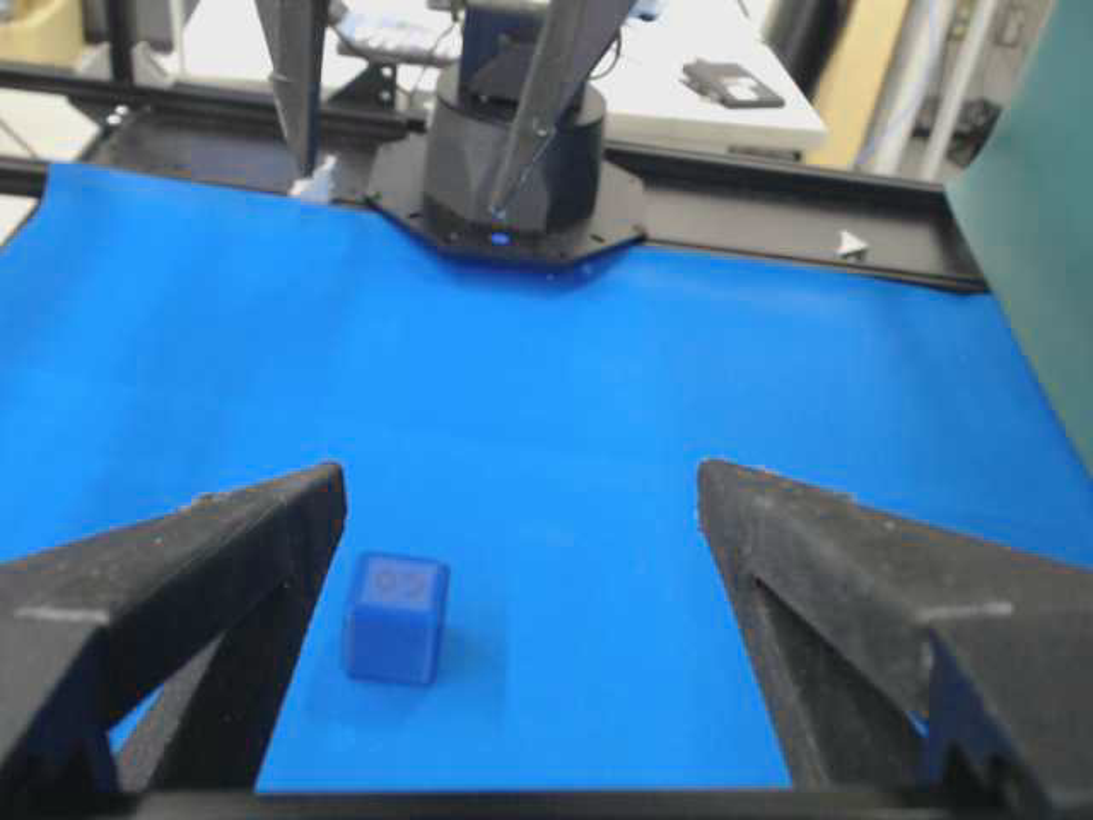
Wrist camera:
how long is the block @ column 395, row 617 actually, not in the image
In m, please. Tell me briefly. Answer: Maybe 0.054 m.
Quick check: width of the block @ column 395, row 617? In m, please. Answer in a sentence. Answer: My estimate is 0.037 m.
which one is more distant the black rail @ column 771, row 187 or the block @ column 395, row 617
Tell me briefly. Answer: The black rail.
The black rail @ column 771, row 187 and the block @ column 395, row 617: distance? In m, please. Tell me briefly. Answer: About 0.602 m.
